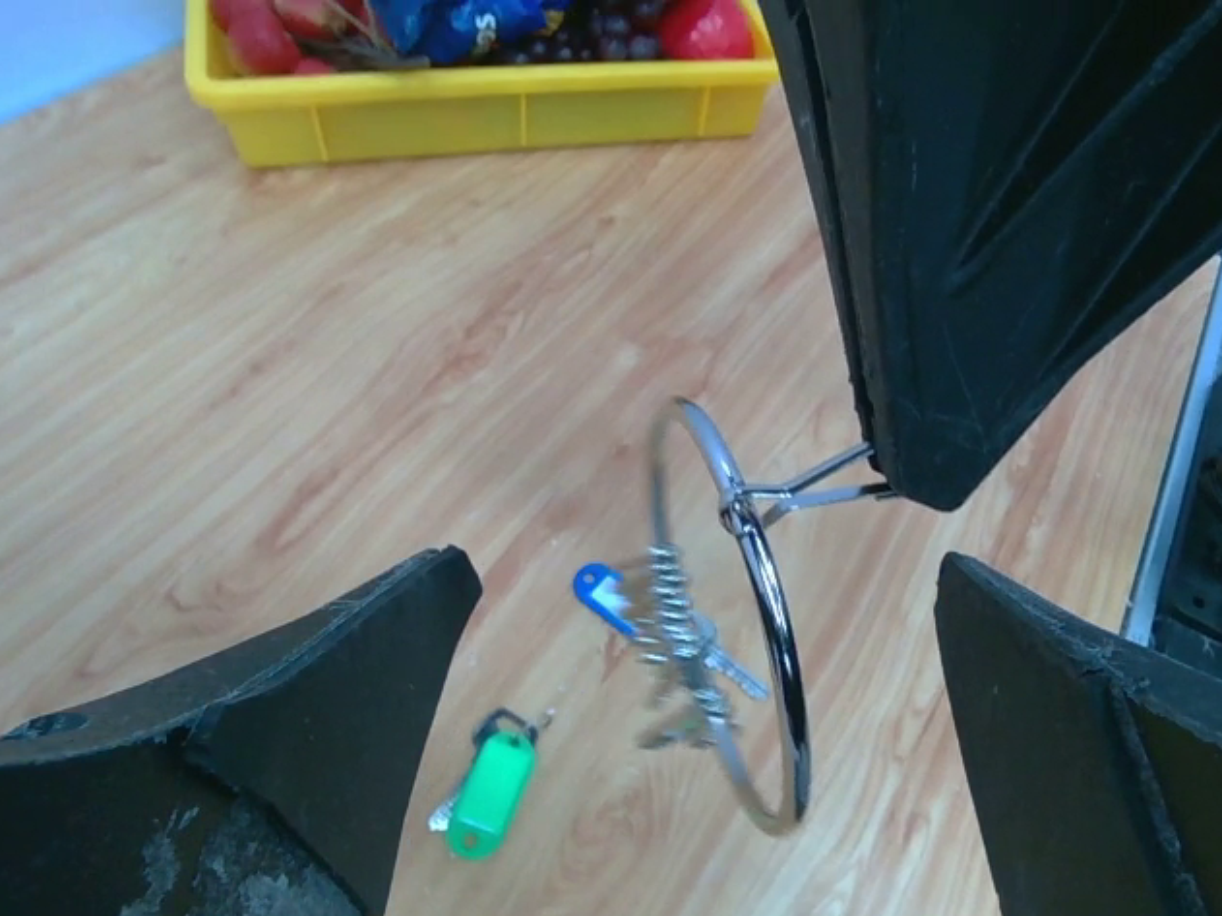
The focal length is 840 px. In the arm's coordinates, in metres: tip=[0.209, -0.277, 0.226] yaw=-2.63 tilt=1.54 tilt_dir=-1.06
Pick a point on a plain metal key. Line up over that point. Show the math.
Plain metal key: pixel (698, 667)
Where the gripper would land: (633, 859)
Gap right in the image: about 0.023 m
Gap up in the image: about 0.075 m
Image right, in the arm's axes = (cos(yaw), sin(yaw)) = (cos(-2.63), sin(-2.63)) = (-0.872, -0.490)
Image up, in the arm's axes = (-sin(yaw), cos(yaw)) = (0.490, -0.872)
Move = gap right * image right + gap up * image up = 0.023 * (-0.872, -0.490) + 0.075 * (0.490, -0.872) = (0.017, -0.077) m
New position = tip + move = (0.209, -0.277) + (0.017, -0.077) = (0.226, -0.354) m
Length of the move = sqrt(0.017^2 + (-0.077)^2) = 0.079 m
Lined up before moving (within 0.02 m)? 0.079 >= 0.02, so no
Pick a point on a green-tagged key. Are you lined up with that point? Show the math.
Green-tagged key: pixel (488, 794)
Where the gripper would land: (633, 859)
Gap right in the image: about -0.058 m
Gap up in the image: about 0.020 m
Image right, in the arm's axes = (cos(yaw), sin(yaw)) = (cos(-2.63), sin(-2.63)) = (-0.872, -0.490)
Image up, in the arm's axes = (-sin(yaw), cos(yaw)) = (0.490, -0.872)
Move = gap right * image right + gap up * image up = -0.058 * (-0.872, -0.490) + 0.020 * (0.490, -0.872) = (0.060, 0.011) m
New position = tip + move = (0.209, -0.277) + (0.060, 0.011) = (0.269, -0.266) m
Length of the move = sqrt(0.060^2 + 0.011^2) = 0.061 m
Lined up (within 0.02 m)? 0.061 >= 0.02, so no
